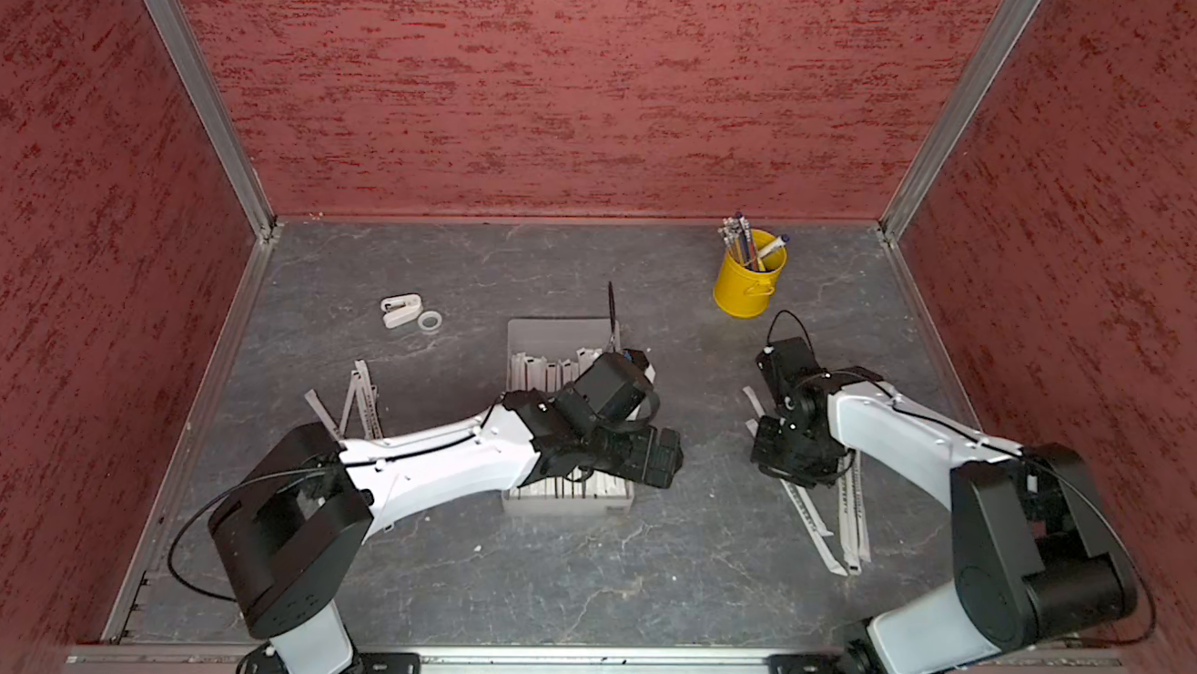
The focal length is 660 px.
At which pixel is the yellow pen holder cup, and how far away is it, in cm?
(742, 291), 105.1 cm
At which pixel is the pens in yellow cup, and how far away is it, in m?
(735, 229), 0.978 m
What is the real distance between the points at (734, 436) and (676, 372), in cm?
12.9
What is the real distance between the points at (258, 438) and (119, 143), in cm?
44.2
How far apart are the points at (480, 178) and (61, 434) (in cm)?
71.6
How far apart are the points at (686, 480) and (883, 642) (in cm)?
32.0
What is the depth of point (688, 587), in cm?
83.0
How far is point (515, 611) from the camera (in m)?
0.81
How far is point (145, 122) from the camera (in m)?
0.91
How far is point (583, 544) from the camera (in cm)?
86.6
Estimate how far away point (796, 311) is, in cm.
110.9
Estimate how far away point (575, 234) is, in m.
1.23
